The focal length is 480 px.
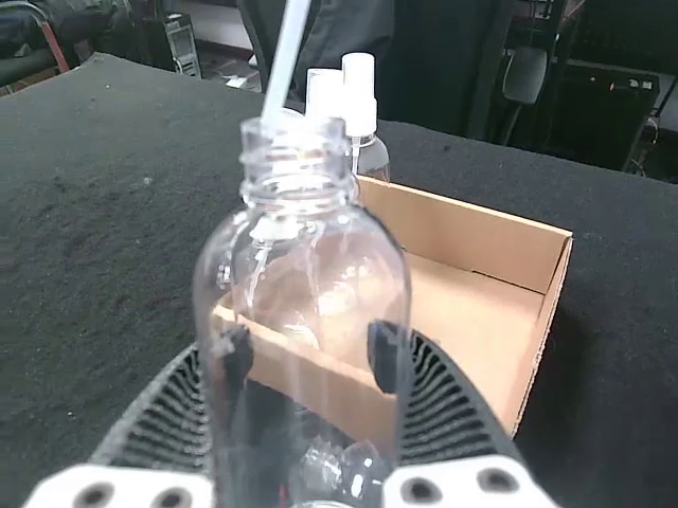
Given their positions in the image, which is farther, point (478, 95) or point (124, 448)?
point (478, 95)

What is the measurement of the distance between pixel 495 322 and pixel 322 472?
0.217m

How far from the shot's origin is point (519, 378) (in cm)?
25.3

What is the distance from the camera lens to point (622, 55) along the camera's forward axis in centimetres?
148.3

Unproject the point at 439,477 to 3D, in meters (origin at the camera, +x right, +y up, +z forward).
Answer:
(0.017, -0.036, 0.077)

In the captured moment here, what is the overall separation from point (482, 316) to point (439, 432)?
0.716 feet

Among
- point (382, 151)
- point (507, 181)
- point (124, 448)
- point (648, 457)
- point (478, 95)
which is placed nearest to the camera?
point (124, 448)

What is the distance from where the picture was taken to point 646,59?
147.7 cm

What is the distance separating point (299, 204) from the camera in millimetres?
96

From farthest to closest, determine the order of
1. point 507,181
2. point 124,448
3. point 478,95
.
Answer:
point 478,95 → point 507,181 → point 124,448

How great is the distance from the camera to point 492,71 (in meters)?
0.694

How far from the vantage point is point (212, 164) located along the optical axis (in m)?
0.415

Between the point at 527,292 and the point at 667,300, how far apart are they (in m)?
0.079

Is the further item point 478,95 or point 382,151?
point 478,95

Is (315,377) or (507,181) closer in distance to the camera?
(315,377)

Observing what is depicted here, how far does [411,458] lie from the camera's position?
0.288 ft

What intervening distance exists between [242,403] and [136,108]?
486 mm

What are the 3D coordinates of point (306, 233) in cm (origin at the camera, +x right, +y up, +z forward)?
(-0.5, 0.3, 9.8)

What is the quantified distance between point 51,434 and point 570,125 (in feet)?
5.314

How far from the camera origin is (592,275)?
30.6 centimetres

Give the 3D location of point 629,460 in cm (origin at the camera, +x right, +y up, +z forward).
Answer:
(13.8, -9.8, 22.3)

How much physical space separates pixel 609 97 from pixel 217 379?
1.645 metres

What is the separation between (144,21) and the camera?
1672 mm
